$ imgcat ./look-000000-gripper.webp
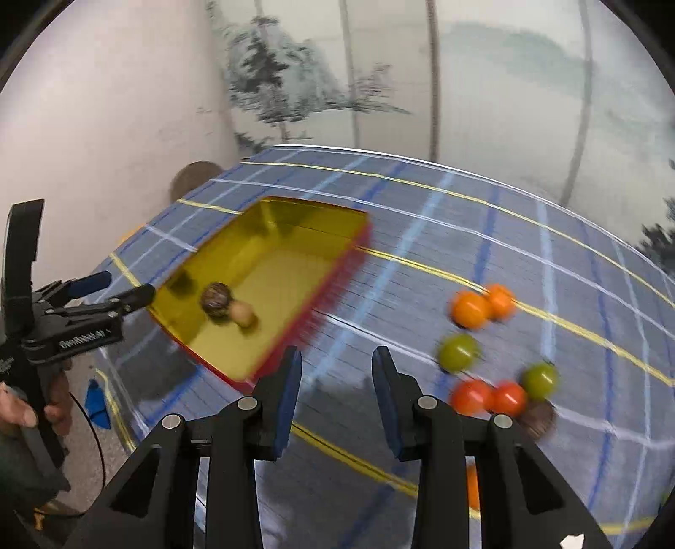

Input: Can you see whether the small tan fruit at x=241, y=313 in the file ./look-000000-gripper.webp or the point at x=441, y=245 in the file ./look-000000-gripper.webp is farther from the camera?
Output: point at x=441, y=245 in the file ./look-000000-gripper.webp
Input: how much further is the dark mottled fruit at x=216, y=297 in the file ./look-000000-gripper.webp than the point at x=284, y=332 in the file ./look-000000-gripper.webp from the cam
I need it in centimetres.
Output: 6.9
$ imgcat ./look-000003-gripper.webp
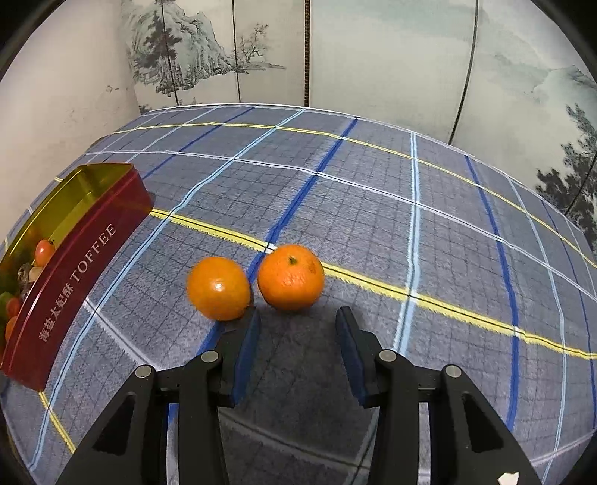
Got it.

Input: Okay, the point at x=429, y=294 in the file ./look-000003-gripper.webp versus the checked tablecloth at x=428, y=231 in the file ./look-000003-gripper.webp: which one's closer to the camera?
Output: point at x=429, y=294 in the file ./look-000003-gripper.webp
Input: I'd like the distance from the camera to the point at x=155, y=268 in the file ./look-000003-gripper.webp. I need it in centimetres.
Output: 15.1
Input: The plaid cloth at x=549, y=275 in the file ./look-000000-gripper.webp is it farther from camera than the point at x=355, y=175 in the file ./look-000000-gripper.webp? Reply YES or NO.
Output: NO
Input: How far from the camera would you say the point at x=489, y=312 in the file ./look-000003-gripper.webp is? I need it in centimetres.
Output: 12.4
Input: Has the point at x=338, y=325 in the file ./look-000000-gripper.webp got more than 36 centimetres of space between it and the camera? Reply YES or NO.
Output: NO
